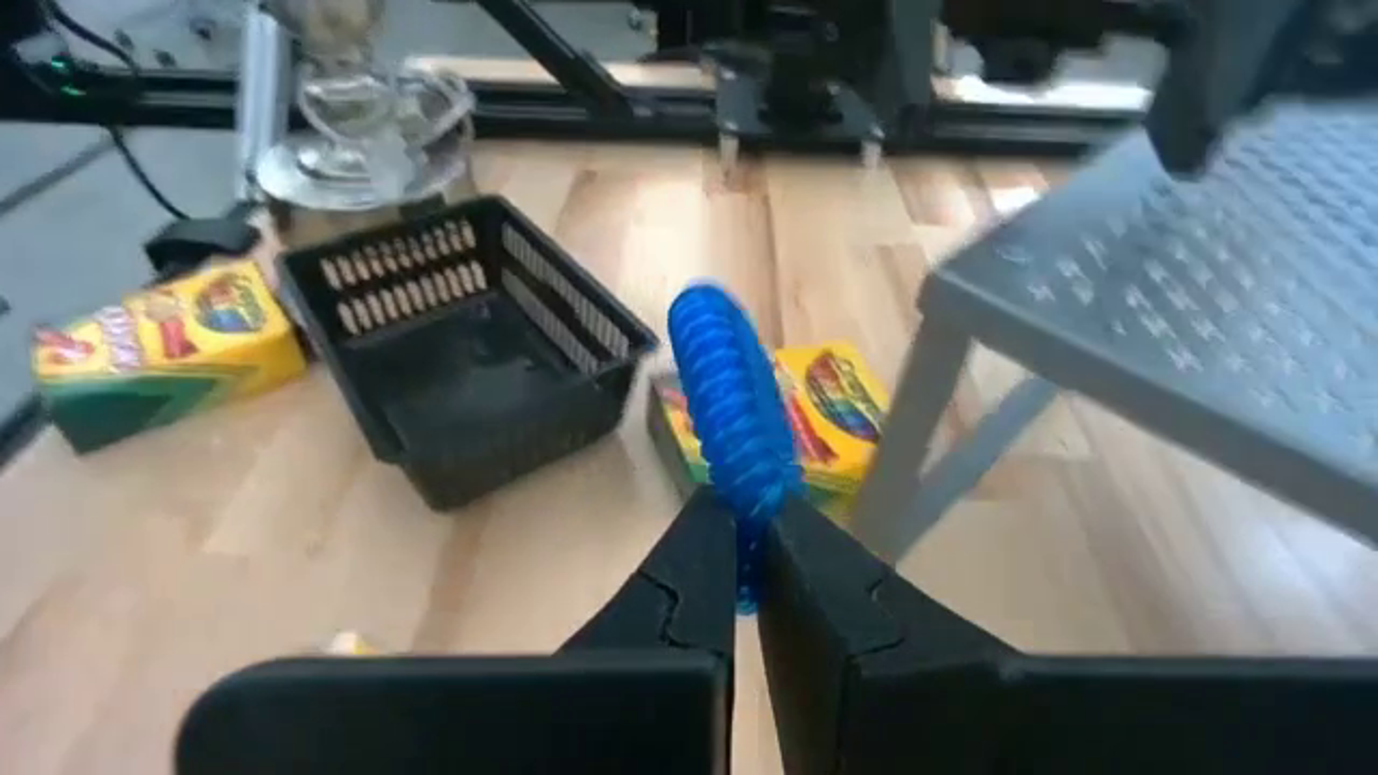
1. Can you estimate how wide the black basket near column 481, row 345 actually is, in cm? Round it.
11 cm, roughly.
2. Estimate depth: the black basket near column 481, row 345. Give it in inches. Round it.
Depth: 14 in.
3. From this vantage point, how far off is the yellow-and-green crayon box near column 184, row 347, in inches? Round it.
Close to 12 in.
